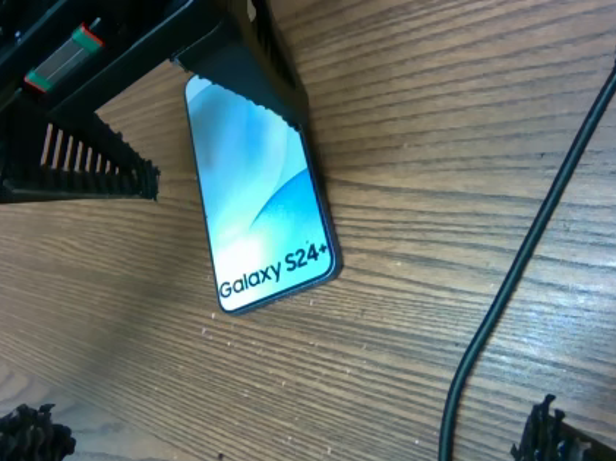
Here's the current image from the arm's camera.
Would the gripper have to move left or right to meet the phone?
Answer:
Left
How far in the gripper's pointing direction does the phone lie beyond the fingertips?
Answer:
16.6 cm
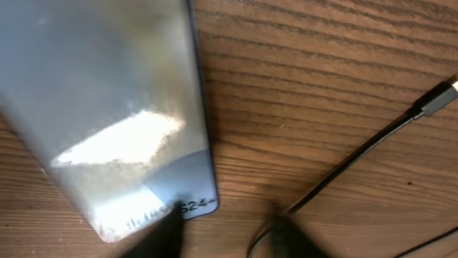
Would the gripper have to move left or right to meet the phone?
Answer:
Left
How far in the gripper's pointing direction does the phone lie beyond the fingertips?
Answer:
2.1 cm
